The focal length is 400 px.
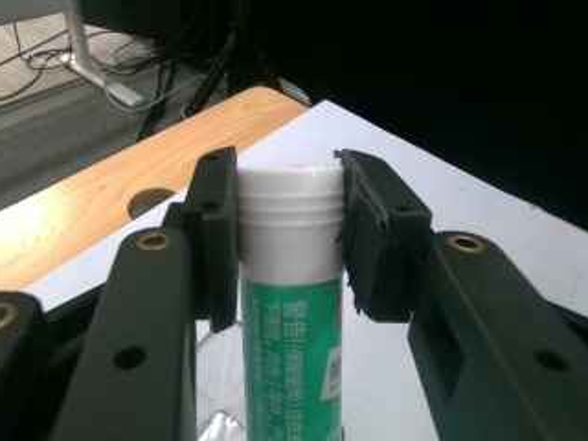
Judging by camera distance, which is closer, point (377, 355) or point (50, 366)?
point (50, 366)

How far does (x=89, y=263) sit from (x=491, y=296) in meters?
0.27

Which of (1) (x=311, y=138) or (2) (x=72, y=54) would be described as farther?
(2) (x=72, y=54)

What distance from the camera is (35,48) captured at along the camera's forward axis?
1.74 m

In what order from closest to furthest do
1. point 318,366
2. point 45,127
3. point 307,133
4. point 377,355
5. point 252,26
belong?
1. point 318,366
2. point 377,355
3. point 307,133
4. point 252,26
5. point 45,127

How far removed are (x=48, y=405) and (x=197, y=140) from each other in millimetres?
385

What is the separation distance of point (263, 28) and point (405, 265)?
137.9cm

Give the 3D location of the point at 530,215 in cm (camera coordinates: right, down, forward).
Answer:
(22.2, -0.4, 39.5)

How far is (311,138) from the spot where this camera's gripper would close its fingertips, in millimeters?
325

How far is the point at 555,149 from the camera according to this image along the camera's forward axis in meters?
0.81

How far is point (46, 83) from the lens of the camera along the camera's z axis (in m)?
1.55

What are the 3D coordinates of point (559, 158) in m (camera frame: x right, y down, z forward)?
(0.509, -0.119, 0.809)

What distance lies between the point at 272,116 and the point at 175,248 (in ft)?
1.39

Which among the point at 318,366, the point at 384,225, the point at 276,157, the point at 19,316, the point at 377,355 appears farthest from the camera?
the point at 276,157

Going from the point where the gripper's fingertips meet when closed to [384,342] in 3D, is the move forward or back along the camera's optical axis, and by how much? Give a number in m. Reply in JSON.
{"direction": "forward", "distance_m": 0.168}

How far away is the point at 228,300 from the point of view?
0.09 metres

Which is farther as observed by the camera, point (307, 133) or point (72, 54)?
point (72, 54)

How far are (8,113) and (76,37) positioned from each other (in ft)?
1.34

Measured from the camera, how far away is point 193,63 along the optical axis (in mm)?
1792

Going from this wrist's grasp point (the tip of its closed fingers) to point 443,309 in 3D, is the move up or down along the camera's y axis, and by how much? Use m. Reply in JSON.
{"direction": "down", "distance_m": 0.021}

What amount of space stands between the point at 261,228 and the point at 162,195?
284mm

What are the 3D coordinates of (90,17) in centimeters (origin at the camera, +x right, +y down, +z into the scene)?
(-95.0, -95.1, 178.1)

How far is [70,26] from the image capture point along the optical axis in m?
1.51

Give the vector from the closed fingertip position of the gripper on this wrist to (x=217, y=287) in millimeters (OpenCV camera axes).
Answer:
(-12, 19, -23)

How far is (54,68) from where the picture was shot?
5.375 ft

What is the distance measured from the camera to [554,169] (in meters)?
0.82

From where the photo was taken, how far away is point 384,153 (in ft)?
1.40
